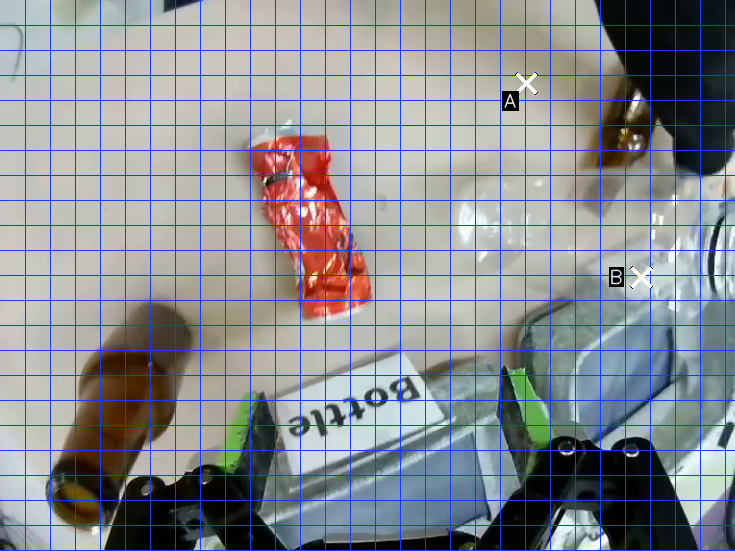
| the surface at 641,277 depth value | 6.8 inches. |
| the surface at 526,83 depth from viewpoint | 13.2 inches. |
